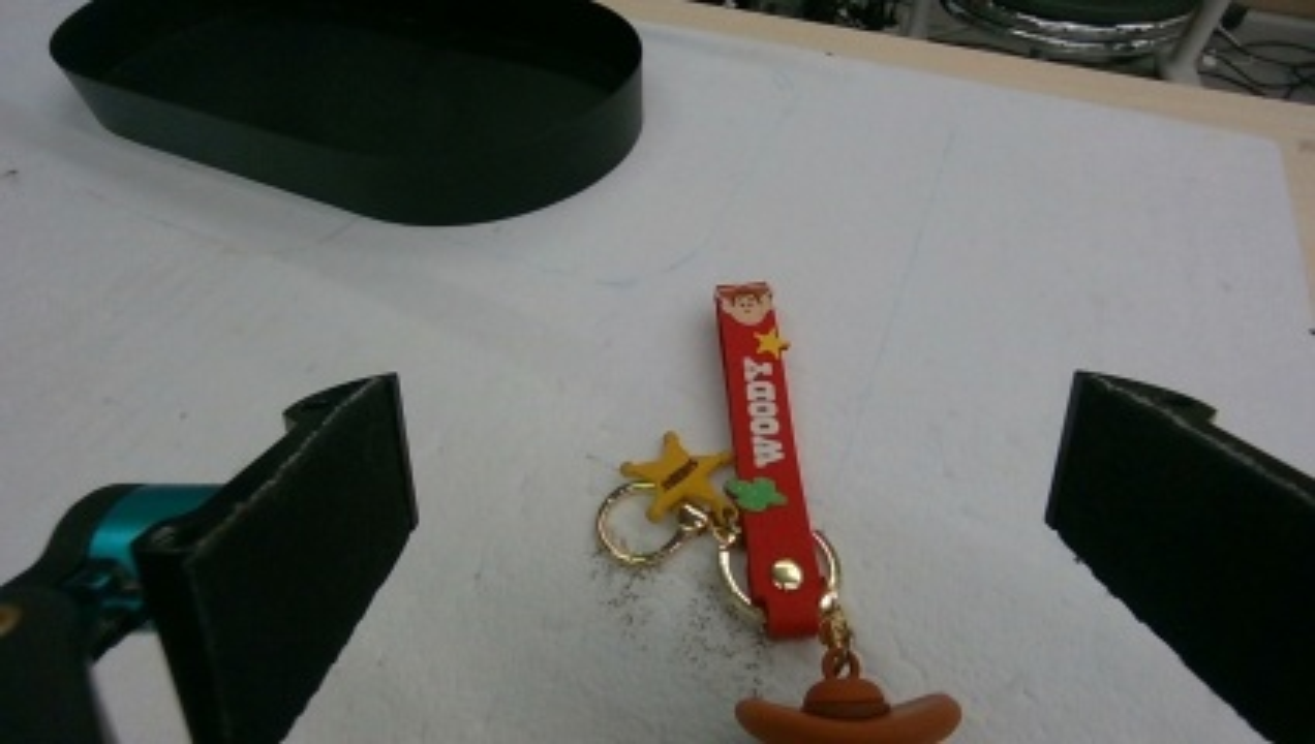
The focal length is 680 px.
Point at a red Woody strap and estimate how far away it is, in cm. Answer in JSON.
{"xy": [786, 584], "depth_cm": 15.5}
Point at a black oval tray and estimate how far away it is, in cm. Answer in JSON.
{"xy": [441, 113], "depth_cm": 31.1}
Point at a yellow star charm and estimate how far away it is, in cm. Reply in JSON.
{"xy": [677, 472], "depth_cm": 17.6}
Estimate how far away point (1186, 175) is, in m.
0.266
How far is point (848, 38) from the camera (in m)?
0.359
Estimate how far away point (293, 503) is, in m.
0.066
